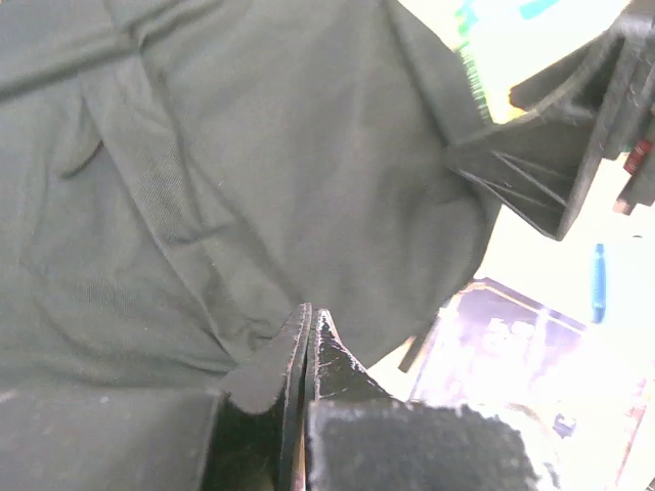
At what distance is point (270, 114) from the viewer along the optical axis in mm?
272

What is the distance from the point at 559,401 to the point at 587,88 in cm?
26.3

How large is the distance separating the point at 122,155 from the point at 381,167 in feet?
0.553

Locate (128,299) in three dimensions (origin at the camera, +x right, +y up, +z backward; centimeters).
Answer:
(-12.6, -3.1, -24.3)

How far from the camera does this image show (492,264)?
32.5 cm

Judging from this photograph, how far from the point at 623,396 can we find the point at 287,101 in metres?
0.358

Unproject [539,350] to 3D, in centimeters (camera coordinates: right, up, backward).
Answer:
(16.1, -8.0, -31.0)

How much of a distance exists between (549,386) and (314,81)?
0.959ft

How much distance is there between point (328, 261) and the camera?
268mm

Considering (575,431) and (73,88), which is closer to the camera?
(73,88)

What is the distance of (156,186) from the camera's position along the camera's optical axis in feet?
0.813

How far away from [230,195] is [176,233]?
4.2cm

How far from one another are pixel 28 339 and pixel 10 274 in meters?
0.040

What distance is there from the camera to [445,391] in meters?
0.294

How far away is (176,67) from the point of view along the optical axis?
0.263 meters

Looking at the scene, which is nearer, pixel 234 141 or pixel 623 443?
pixel 234 141

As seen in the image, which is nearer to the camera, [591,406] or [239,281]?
[239,281]

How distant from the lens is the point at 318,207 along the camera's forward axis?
272mm

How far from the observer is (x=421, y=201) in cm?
28.4

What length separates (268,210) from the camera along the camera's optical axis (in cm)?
26.6

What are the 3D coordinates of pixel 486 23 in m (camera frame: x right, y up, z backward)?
(0.131, 0.195, -0.340)
